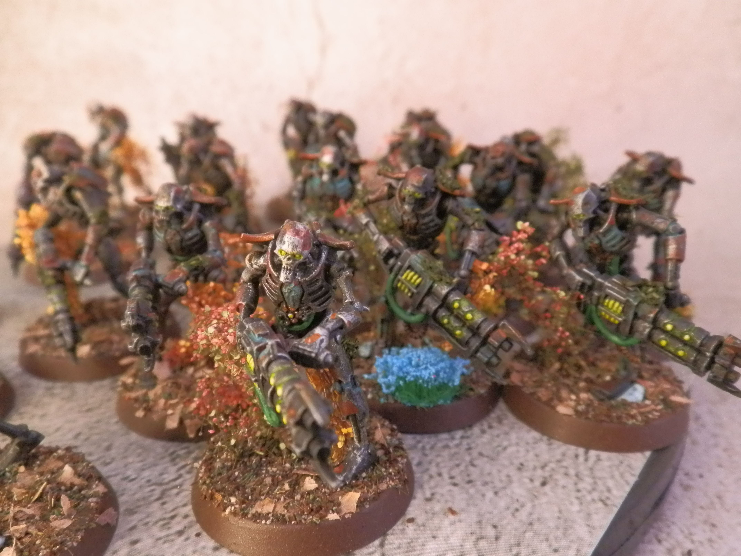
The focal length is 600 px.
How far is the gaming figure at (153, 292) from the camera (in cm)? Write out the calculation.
Edge pixels: (177, 183), (148, 369)
Physical size: about 3.0 cm
Size in the image = sqrt((177 - 148)^2 + (369 - 183)^2) = 188 px
Depth = focal length * physical size / size in the image = 600 * 3.0 / 188 = 9.6 cm
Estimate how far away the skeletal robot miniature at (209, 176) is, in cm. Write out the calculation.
Edge pixels: (182, 120), (241, 231)
Physical size: about 3.3 cm
Size in the image = sqrt((241 - 182)^2 + (231 - 120)^2) = 126 px
Depth = focal length * physical size / size in the image = 600 * 3.3 / 126 = 15.7 cm
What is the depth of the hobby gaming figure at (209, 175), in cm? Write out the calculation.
Edge pixels: (180, 121), (242, 232)
Physical size: about 3.4 cm
Size in the image = sqrt((242 - 180)^2 + (232 - 121)^2) = 127 px
Depth = focal length * physical size / size in the image = 600 * 3.4 / 127 = 16.1 cm
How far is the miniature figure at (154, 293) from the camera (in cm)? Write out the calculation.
Edge pixels: (182, 184), (151, 369)
Physical size: about 3.0 cm
Size in the image = sqrt((182 - 151)^2 + (369 - 184)^2) = 188 px
Depth = focal length * physical size / size in the image = 600 * 3.0 / 188 = 9.6 cm
